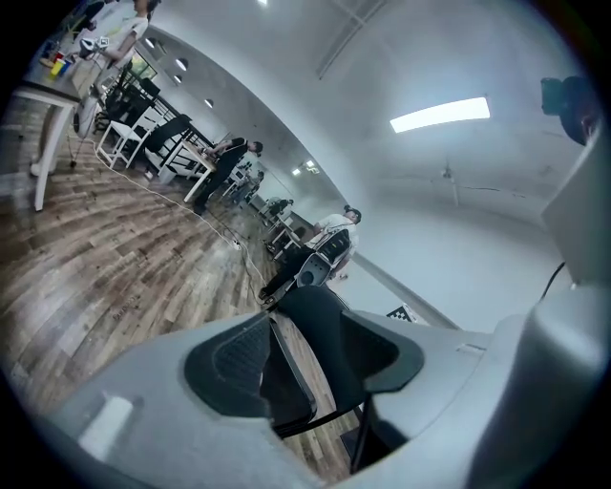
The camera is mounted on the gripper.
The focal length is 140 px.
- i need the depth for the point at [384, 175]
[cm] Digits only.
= 297.0
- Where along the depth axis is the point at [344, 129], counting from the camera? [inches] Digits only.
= 98.4
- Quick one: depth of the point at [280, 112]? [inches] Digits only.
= 81.9
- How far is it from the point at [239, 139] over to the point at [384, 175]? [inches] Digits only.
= 124.9
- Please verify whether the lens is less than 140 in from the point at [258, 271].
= Yes.
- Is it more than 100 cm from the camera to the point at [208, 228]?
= Yes.
